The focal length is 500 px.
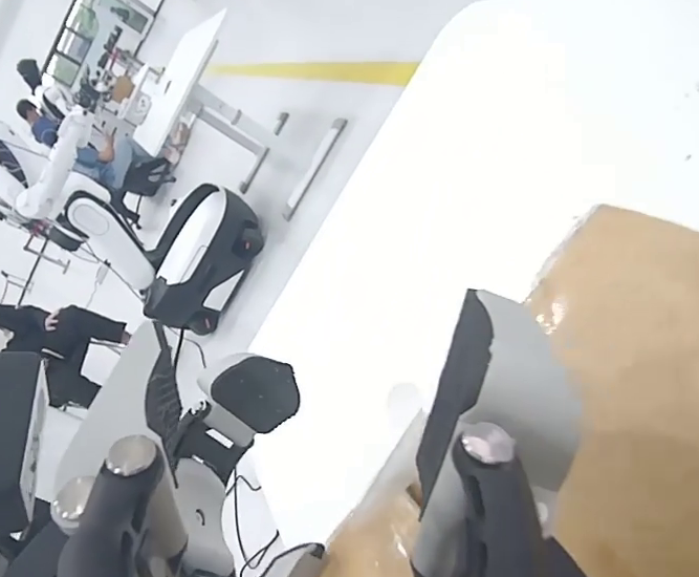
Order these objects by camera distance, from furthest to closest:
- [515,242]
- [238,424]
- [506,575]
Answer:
1. [515,242]
2. [238,424]
3. [506,575]

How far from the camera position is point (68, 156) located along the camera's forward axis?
5.584 feet

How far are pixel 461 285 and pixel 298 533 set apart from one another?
0.28 m

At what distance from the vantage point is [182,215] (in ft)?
7.36

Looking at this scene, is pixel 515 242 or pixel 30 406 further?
pixel 515 242

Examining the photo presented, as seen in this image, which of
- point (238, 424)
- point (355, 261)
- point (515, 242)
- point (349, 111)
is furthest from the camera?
point (349, 111)

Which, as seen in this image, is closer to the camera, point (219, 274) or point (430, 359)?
point (430, 359)

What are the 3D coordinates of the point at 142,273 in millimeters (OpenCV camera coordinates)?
(-928, -70, 2172)

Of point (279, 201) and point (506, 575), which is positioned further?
point (279, 201)

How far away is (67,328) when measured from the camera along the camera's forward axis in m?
2.32

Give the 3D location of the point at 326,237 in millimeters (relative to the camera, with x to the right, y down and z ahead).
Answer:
(-33, -65, 653)

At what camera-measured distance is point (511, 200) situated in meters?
0.43

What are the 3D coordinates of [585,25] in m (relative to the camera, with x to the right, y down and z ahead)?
(0.201, -0.225, 0.446)

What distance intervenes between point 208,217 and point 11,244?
17.524 feet

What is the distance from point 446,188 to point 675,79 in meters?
0.20

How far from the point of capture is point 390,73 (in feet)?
6.44

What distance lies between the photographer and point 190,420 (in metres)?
0.25

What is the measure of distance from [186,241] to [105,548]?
2.19 m

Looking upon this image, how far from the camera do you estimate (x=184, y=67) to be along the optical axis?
6.447ft

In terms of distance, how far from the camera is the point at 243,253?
223.6 cm

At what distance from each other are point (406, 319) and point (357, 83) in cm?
188.4

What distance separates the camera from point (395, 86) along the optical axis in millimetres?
1901

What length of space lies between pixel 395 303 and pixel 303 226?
154.0 cm
